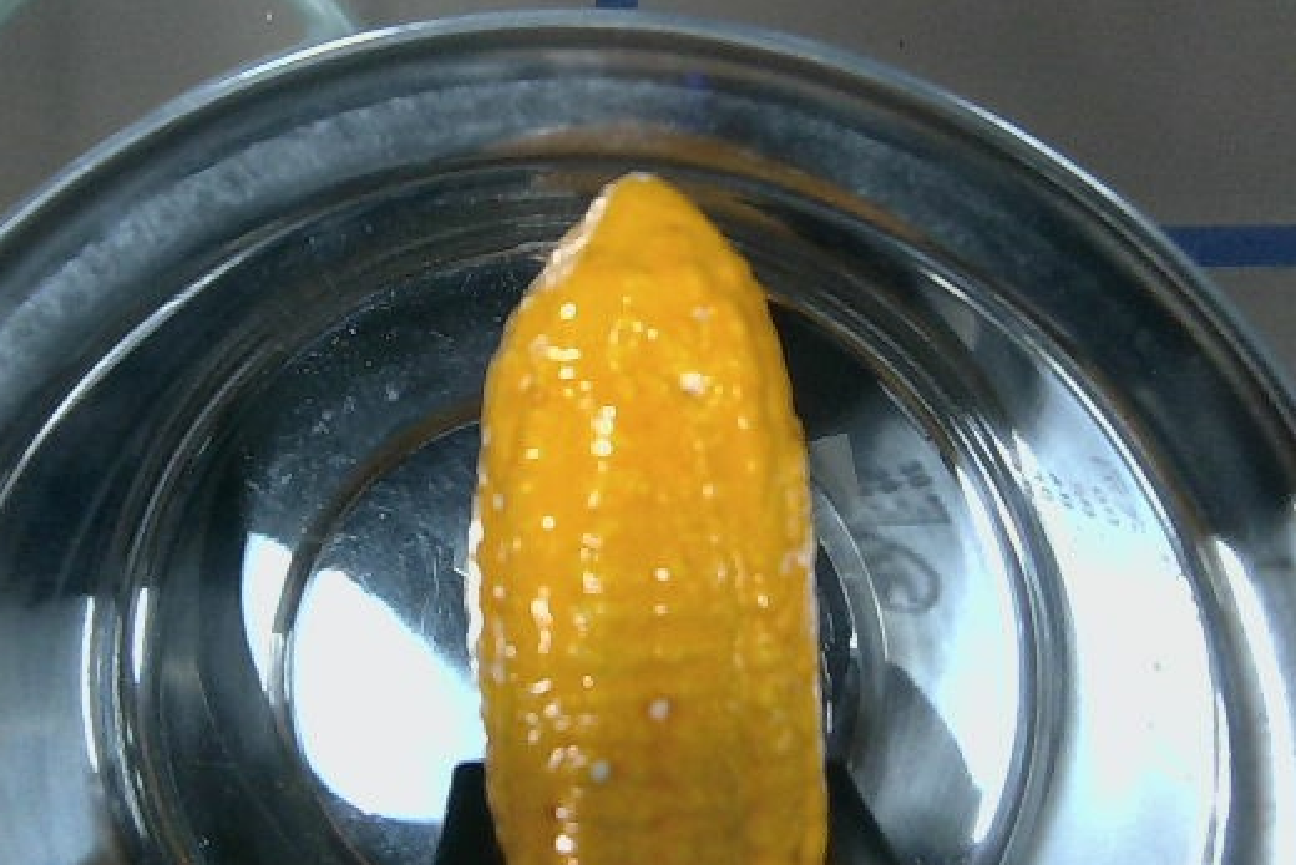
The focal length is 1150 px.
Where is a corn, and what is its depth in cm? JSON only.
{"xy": [644, 619], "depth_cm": 12.7}
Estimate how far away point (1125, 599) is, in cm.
19.6
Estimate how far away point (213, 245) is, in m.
0.176
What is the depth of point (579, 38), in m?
0.161
